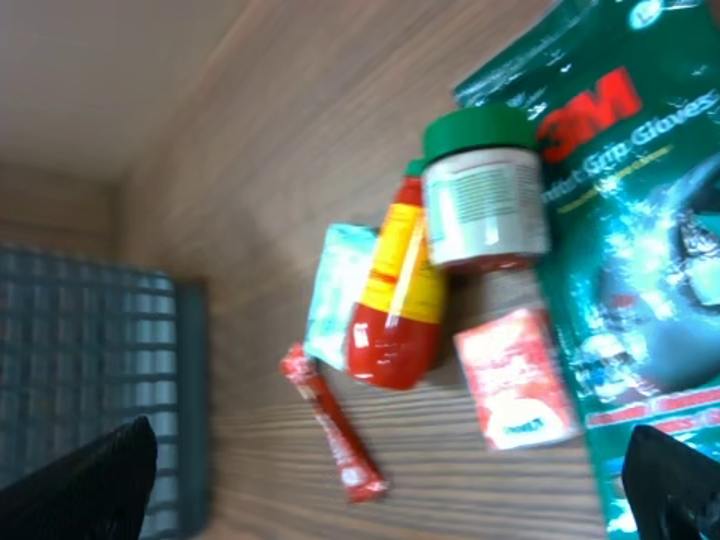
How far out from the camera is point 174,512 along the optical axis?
562 millimetres

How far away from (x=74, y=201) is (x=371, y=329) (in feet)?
2.961

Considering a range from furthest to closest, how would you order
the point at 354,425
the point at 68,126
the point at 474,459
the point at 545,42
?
the point at 68,126
the point at 354,425
the point at 474,459
the point at 545,42

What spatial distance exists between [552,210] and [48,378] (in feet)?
1.654

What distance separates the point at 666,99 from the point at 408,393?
0.252 meters

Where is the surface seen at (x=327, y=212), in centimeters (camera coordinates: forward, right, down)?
(46.1, -2.9, -5.4)

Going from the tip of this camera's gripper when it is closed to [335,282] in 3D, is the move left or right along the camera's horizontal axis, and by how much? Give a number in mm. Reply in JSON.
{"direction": "left", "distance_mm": 25}

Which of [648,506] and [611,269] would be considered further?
[611,269]

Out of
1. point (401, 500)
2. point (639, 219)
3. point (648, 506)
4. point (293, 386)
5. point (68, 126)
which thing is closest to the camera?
point (648, 506)

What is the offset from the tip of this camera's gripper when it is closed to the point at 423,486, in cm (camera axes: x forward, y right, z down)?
(25.2, 4.1, 12.1)

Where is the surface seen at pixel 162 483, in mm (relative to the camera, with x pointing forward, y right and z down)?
(560, -221, 241)

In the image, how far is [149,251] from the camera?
81.9 centimetres

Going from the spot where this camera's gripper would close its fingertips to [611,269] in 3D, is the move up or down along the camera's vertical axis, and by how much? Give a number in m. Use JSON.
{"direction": "up", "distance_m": 0.035}

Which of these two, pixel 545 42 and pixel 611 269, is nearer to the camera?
pixel 611 269

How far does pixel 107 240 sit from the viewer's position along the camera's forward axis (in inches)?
39.65

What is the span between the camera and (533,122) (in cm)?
28.9

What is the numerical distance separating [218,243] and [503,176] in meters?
0.456

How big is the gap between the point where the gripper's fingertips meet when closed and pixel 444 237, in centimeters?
18.5

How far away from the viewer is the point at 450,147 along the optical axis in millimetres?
262

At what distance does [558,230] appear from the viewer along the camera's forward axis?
0.275 meters

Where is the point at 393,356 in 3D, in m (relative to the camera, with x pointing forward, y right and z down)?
(0.312, 0.022, 0.055)

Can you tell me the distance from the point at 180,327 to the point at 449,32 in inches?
18.01

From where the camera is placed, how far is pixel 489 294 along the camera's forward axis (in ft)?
1.045

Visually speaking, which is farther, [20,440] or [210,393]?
[210,393]

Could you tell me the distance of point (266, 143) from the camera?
0.563 metres

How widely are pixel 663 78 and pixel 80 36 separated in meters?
0.703

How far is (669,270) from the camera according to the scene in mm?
225
